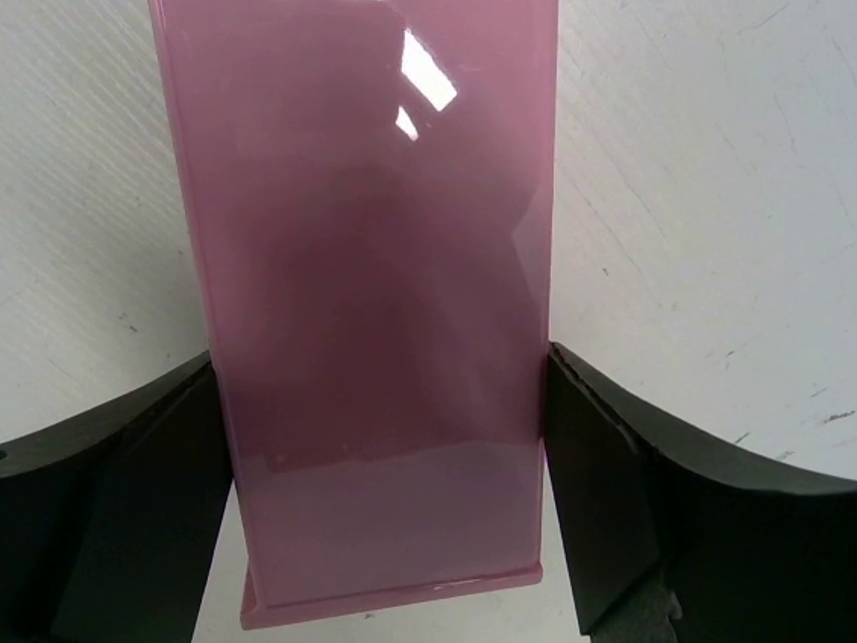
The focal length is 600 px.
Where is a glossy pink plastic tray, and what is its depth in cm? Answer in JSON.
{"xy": [357, 62], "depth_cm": 10.4}
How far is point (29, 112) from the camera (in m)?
0.167
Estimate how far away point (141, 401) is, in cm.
10.1
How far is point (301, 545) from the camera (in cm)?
13.6
